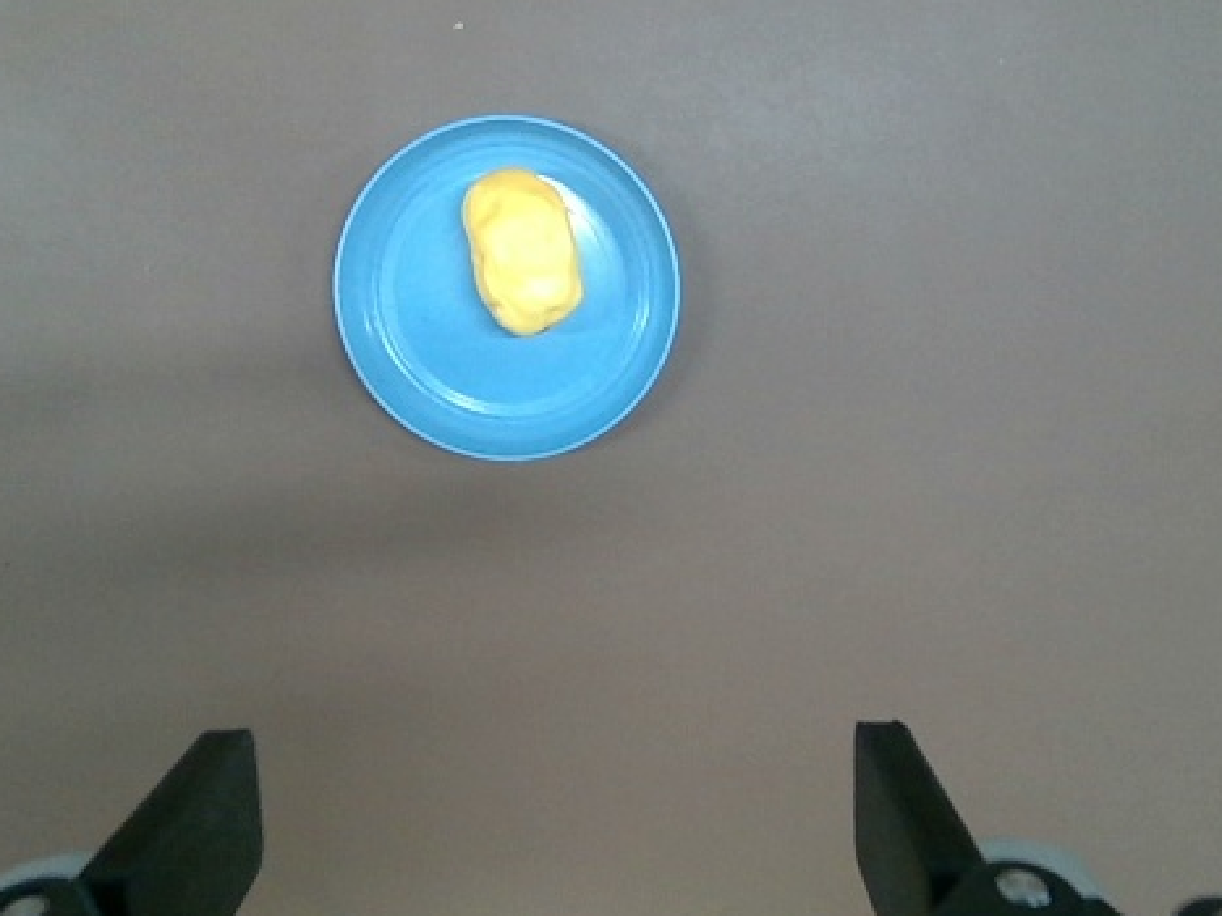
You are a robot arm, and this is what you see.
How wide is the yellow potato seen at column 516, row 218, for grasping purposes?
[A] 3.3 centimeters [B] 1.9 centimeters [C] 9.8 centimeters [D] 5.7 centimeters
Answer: [D]
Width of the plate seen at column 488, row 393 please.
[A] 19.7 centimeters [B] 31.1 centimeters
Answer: [A]
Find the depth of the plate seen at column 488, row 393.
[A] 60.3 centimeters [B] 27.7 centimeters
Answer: [A]
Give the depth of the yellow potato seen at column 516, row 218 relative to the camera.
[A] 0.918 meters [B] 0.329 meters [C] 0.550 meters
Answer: [C]
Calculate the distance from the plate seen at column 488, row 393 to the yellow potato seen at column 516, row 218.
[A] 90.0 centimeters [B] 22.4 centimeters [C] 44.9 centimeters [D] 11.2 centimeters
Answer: [D]
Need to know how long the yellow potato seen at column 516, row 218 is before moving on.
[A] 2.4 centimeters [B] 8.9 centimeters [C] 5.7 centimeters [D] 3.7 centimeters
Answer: [B]
